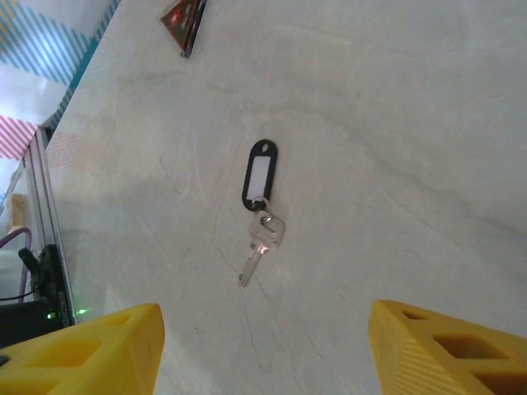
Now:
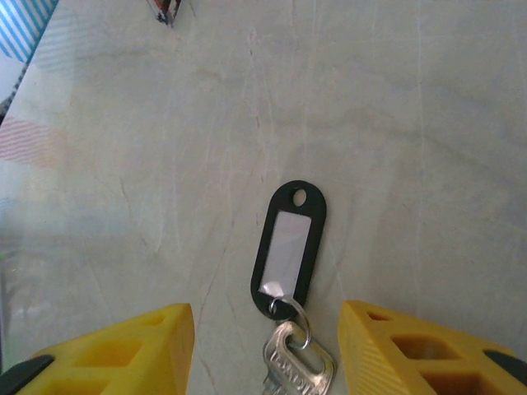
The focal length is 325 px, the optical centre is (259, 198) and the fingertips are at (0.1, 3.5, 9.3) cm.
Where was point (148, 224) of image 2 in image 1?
[180, 180]
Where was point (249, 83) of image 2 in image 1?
[237, 91]
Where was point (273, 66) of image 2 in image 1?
[249, 81]
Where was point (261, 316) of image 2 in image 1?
[248, 212]
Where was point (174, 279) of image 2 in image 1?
[198, 208]
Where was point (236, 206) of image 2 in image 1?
[232, 159]
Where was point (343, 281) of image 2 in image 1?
[286, 185]
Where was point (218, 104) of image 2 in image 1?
[220, 104]
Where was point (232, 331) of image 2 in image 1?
[233, 226]
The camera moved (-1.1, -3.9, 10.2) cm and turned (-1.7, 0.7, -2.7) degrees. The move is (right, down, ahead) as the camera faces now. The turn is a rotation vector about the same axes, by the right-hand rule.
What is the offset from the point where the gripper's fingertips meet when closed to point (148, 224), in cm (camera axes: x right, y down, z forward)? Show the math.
In image 1: (180, 180)
Lens distortion: small
Corrected for the turn = (180, 180) rotated by (1.7, -0.7, 2.7) degrees = (177, 166)
Parallax in y = 166 − 224 = -58 px
Pixels from centre = 166 − 198 = -32 px
Depth = (focal length × move down − pixels from centre × move ahead) / parallax = (325 × (-3.9) − (-32) × 10.2) / (-58) = (-1267.5 − (-326.4)) / (-58) = -941.1 / (-58) = 16.2 cm
Right of the camera = (x − centre x) × depth / focal length = (148 − 259) × 16.2 / 325 = -5.5 cm
Down from the camera = (y − centre y) × depth / focal length = (224 − 198) × 16.2 / 325 = 1.3 cm
Offset = (right, down, depth) − fingertips = (-5.5, 1.3, 16.2) − (0.1, 3.5, 9.3) = (-5.6, -2.2, 6.9) cm
Would closing now pinch that exact spot? no
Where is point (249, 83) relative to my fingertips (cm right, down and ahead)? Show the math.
In image 1: (237, 91)
Lens distortion: small
Corrected for the turn = (237, 91) rotated by (1.7, -0.7, 2.7) degrees = (238, 79)
Parallax in x = 238 − 249 = -11 px
Pixels from centre = 238 − 259 = -21 px
Depth = (focal length × move right − pixels from centre × move ahead) / parallax = (325 × (-1.1) − (-21) × 10.2) / (-11) = (-357.5 − (-214.2)) / (-11) = -143.3 / (-11) = 13.0 cm
Right of the camera = (x − centre x) × depth / focal length = (249 − 259) × 13.0 / 325 = -0.4 cm
Down from the camera = (y − centre y) × depth / focal length = (83 − 198) × 13.0 / 325 = -4.6 cm
Offset = (right, down, depth) − fingertips = (-0.4, -4.6, 13.0) − (0.1, 3.5, 9.3) = (-0.5, -8.1, 3.7) cm
Would closing now pinch that exact spot? no
